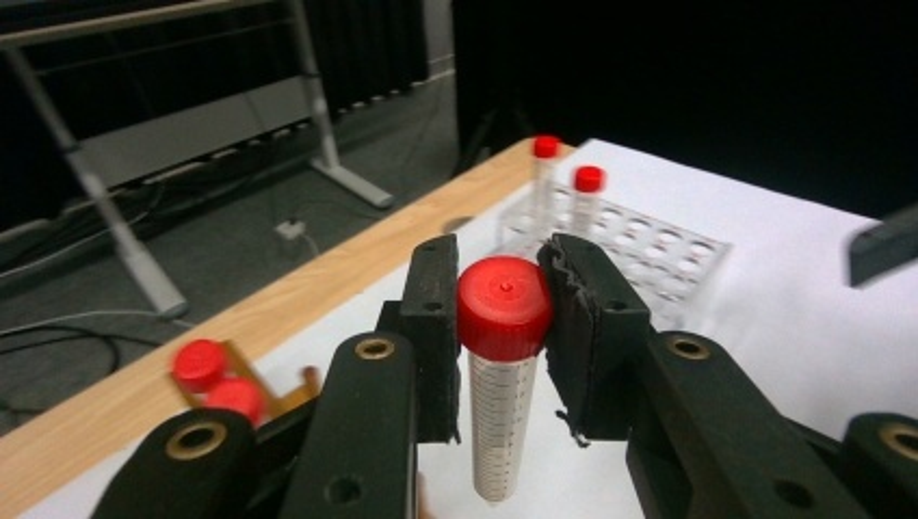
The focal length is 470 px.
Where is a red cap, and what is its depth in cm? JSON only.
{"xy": [505, 301], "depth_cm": 8.4}
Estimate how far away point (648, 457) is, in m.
0.072
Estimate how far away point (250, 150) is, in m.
2.090
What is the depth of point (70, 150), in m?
1.244
